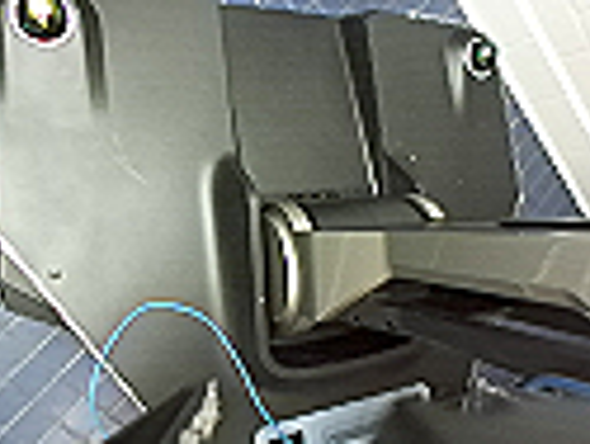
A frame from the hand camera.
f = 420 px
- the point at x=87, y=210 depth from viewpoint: 36.5 cm
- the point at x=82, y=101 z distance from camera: 37.9 cm
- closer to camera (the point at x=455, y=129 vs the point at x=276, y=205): The point at x=276, y=205
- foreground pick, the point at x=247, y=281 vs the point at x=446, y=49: The point at x=247, y=281
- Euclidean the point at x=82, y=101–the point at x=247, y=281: 22.5 cm
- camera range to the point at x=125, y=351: 36.1 cm
